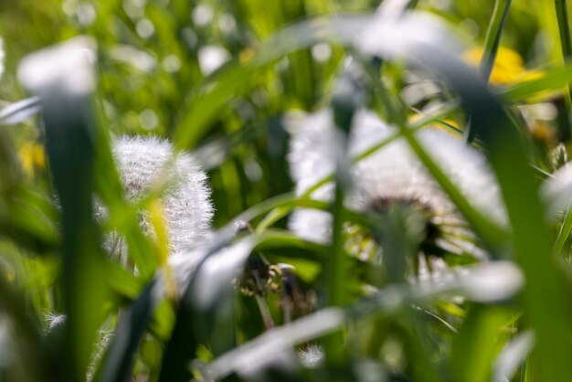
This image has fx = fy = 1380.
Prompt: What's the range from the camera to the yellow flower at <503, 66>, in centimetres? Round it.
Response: Roughly 45 centimetres

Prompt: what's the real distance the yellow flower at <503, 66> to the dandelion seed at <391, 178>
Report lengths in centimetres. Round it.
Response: Roughly 18 centimetres

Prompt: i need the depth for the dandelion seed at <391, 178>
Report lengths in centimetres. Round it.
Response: Roughly 28 centimetres

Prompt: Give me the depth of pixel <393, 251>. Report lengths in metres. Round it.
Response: Roughly 0.19 metres

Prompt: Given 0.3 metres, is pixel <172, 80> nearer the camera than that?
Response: No

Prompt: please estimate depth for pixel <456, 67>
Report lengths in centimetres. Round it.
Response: Roughly 18 centimetres

